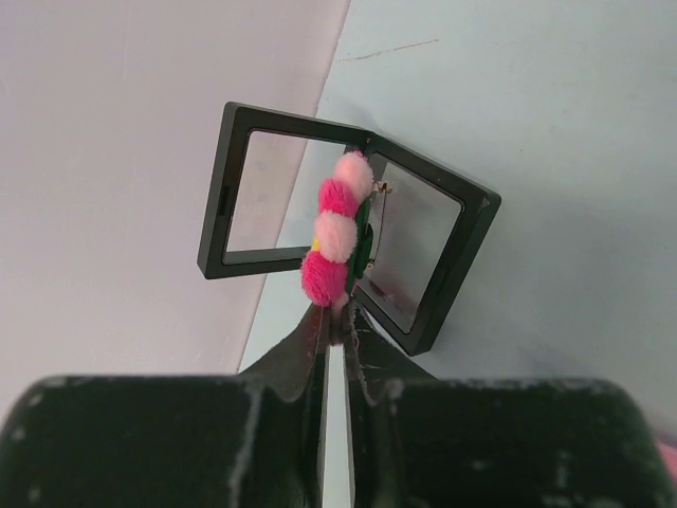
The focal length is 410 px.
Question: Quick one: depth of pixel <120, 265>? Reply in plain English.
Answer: Estimated at 257 mm.

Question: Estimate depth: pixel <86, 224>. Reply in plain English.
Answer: 233 mm, roughly.

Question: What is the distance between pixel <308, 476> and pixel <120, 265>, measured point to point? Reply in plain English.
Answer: Looks like 237 mm.

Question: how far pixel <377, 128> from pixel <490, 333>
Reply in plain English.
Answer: ~106 mm

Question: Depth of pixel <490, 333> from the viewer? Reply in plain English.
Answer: The depth is 141 mm.

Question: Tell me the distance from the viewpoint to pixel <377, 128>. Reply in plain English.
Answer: About 193 mm.

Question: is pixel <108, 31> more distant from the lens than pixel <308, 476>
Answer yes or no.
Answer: yes

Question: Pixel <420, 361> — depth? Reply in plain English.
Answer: 166 mm or so.

